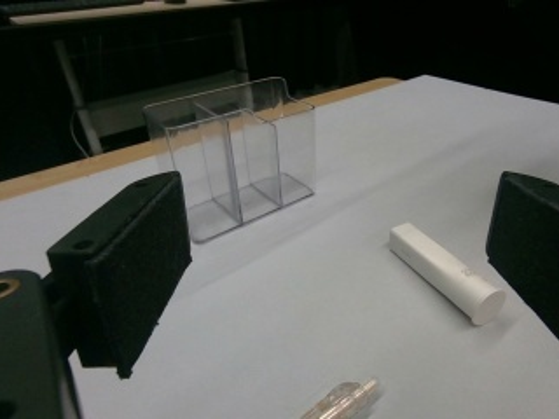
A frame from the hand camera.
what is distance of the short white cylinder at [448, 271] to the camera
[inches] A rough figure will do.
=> Maybe 9 inches.
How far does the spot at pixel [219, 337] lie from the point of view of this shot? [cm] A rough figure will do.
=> 24 centimetres.
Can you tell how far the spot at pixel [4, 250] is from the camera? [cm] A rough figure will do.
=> 34 centimetres from the camera.
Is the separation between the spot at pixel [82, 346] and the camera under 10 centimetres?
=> yes
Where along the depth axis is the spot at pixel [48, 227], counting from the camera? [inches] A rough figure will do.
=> Approximately 14 inches.
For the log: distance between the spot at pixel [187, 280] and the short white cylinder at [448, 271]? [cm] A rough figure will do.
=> Straight line: 18 centimetres.
